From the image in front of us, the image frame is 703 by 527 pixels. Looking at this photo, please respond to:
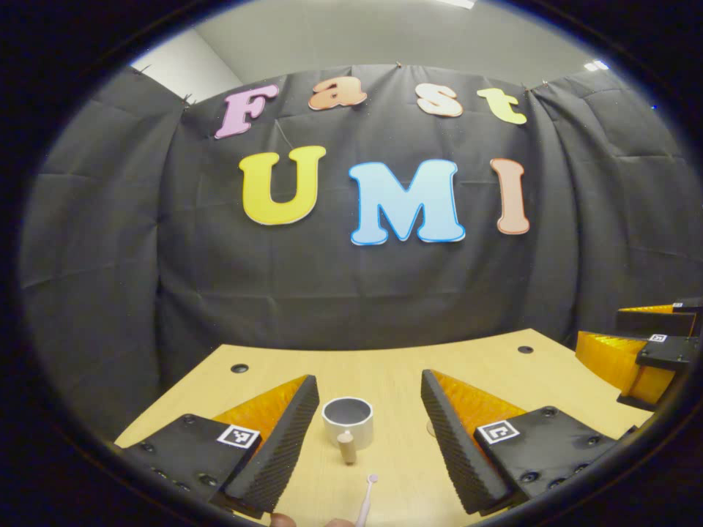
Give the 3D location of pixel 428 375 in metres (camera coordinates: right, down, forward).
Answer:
(0.046, 0.077, 0.121)

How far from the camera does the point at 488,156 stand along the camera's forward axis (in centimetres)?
65.0

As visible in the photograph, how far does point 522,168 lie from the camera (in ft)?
1.994

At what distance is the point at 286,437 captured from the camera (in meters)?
0.070

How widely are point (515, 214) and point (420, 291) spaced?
17.98 inches

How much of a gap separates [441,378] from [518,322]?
78.7 centimetres

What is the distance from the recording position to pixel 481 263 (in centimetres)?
70.1

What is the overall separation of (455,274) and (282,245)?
585 mm

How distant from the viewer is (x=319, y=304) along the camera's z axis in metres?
0.762

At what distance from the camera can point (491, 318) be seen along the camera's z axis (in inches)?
27.64

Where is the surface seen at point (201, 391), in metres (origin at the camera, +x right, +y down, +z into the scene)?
(-0.439, 0.414, 0.470)

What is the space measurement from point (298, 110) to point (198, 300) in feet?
2.894

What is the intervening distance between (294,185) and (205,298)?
57.8 cm

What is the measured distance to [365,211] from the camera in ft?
2.277

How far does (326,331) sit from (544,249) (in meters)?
0.830

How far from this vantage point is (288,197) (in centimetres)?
71.2

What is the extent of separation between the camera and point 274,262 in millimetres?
743

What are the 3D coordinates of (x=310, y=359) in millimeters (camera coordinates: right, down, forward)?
(-136, 354, 701)
